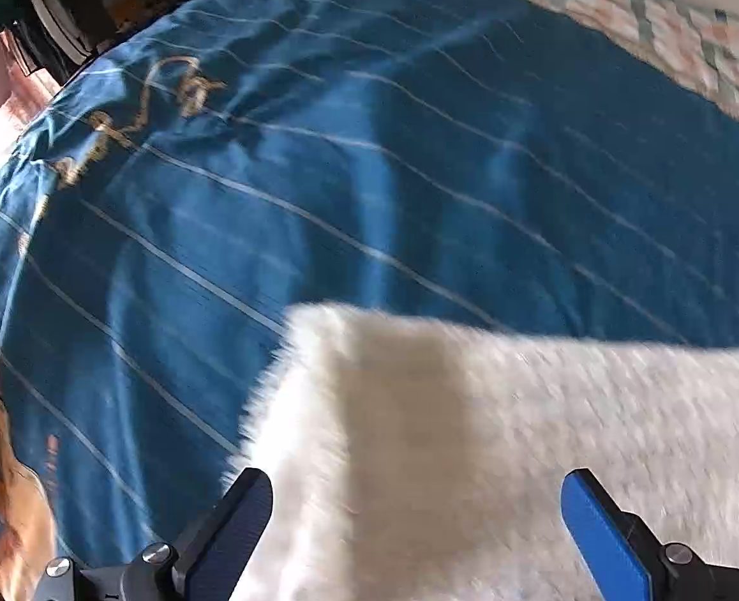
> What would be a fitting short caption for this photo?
Gripper over fluffy white fabric
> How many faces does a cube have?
A cube has six faces.
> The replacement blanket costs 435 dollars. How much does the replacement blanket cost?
The replacement blanket costs 435 dollars.
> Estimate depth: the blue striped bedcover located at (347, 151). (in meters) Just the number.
0.259
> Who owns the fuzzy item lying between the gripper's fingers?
Can't tell from the photo.
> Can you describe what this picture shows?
Two gripper fingers reach over a fluffy white piece of fabric lying on a blue cloth with pale lines, with a patterned fabric in the top right corner.
